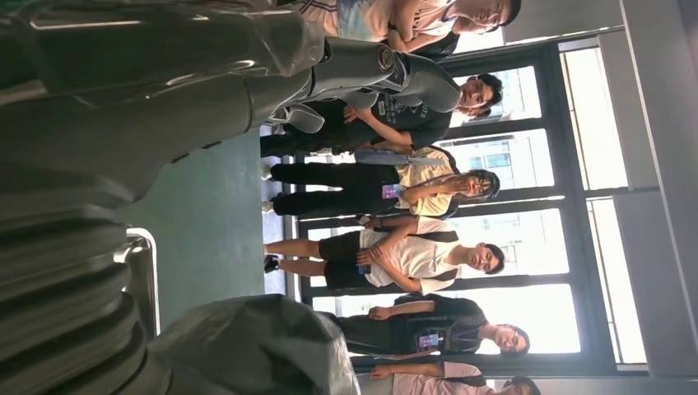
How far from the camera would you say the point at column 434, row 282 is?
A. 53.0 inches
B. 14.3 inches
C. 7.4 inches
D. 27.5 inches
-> A.
